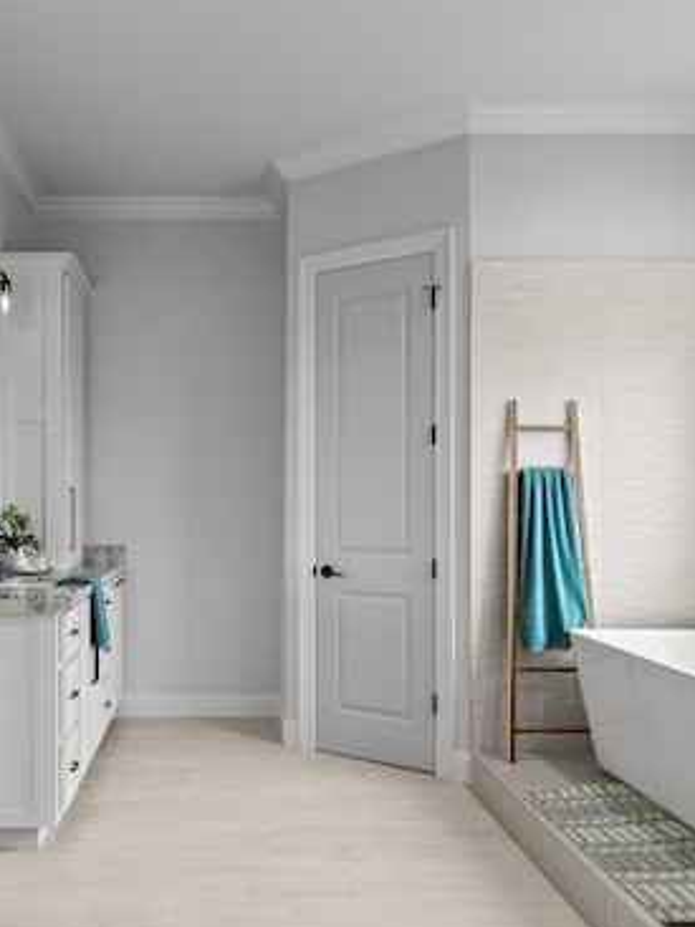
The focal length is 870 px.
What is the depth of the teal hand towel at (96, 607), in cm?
370.3
